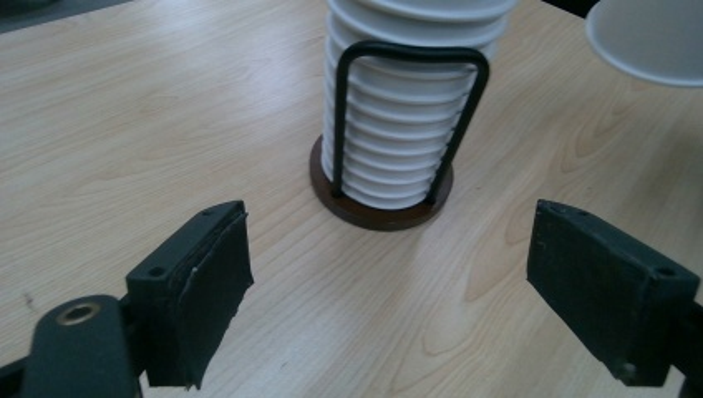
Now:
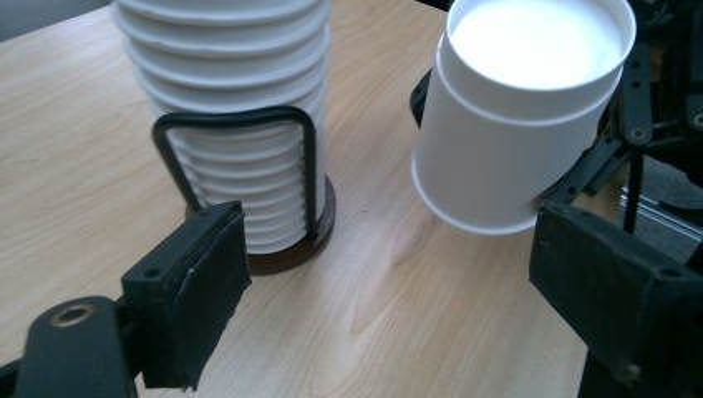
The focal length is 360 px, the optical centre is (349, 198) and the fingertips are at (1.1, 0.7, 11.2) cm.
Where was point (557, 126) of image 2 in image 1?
out of view
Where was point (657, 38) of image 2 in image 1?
out of view
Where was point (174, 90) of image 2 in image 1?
[371, 18]
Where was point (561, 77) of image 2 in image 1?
out of view
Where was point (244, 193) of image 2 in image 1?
[392, 137]
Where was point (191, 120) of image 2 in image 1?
[385, 48]
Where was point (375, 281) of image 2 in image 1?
[489, 255]
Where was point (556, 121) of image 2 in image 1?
out of view
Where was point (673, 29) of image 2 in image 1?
out of view
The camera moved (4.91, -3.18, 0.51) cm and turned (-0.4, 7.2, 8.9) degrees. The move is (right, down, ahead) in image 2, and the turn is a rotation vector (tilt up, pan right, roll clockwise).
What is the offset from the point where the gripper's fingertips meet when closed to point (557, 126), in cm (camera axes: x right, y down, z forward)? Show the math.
Same point in image 1: out of view, so can't triangulate
Depth: about 13.1 cm
Right of the camera = (x - centre x) * depth / focal length = (557 - 349) * 13.1 / 360 = 7.6 cm
Down from the camera = (y - centre y) * depth / focal length = (126 - 198) * 13.1 / 360 = -2.6 cm
From the fingertips = (right, down, depth) - fingertips = (7.6, -2.6, 13.1) - (1.1, 0.7, 11.2) = (6.5, -3.3, 1.9) cm
Between the fingers? no
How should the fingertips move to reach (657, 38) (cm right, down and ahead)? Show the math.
Same point in image 1: out of view, so can't triangulate
Depth: about 16.2 cm
Right of the camera = (x - centre x) * depth / focal length = (657 - 349) * 16.2 / 360 = 13.9 cm
Down from the camera = (y - centre y) * depth / focal length = (38 - 198) * 16.2 / 360 = -7.2 cm
From the fingertips = (right, down, depth) - fingertips = (13.9, -7.2, 16.2) - (1.1, 0.7, 11.2) = (12.8, -7.9, 5.0) cm
Between the fingers? no
